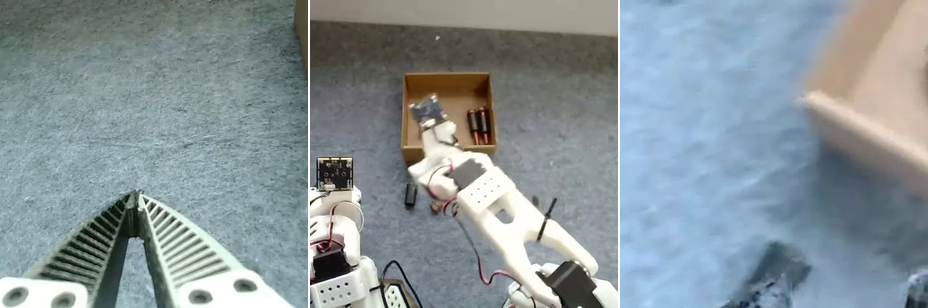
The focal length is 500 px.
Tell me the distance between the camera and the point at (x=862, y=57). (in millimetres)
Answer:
194
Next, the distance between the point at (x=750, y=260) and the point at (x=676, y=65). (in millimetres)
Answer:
90
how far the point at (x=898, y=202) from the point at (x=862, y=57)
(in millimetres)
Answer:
58
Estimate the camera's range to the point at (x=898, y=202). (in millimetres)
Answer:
193
